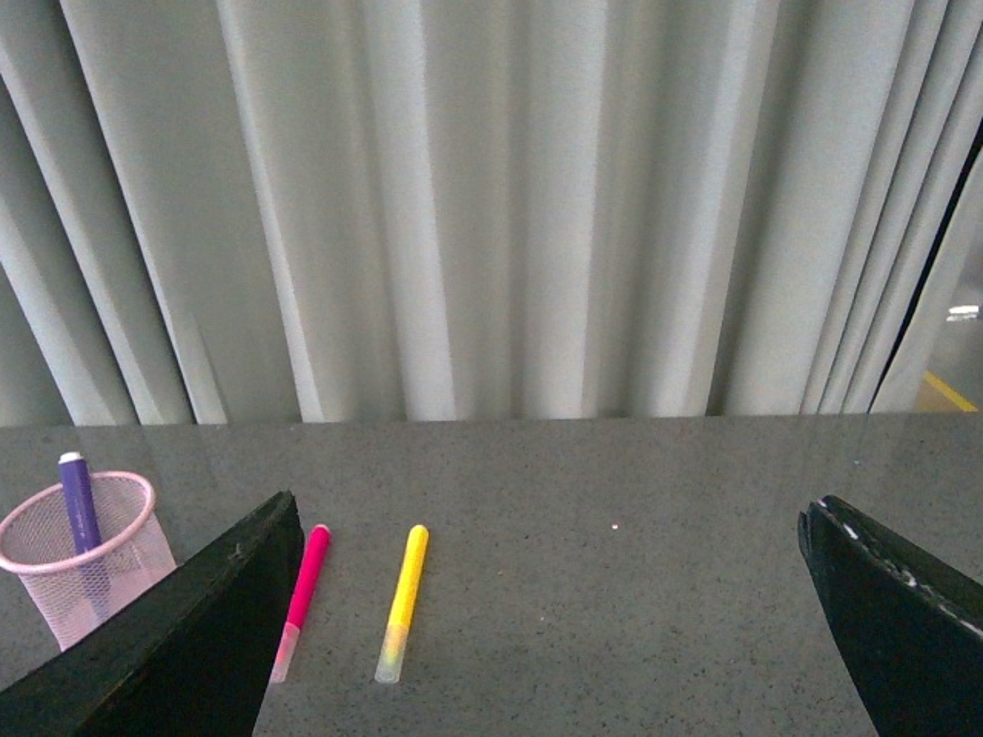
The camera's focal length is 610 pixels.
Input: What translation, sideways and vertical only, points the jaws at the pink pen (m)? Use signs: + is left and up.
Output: (0.149, -0.293)
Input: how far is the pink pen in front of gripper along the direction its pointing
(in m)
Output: 0.284
